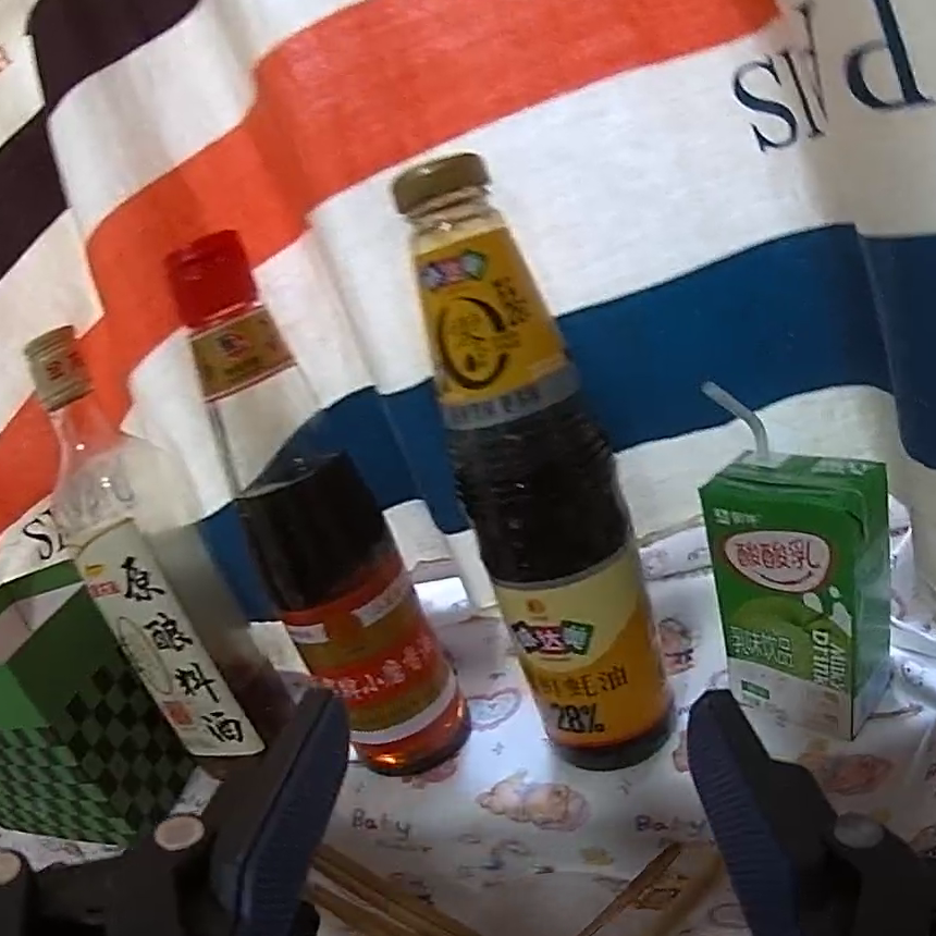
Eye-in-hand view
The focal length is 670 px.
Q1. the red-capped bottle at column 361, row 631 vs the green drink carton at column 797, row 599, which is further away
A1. That's the red-capped bottle.

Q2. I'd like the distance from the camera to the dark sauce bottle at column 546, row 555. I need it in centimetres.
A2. Somewhere near 22.9 centimetres.

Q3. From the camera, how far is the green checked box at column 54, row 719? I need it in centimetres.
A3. Depth: 26.1 centimetres.

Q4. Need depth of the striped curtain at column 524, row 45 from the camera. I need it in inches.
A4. Looks like 7.3 inches.

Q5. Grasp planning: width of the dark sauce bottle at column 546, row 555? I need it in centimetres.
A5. Around 5.4 centimetres across.

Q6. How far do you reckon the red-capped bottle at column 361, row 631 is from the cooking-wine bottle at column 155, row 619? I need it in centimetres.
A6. Approximately 10.8 centimetres.

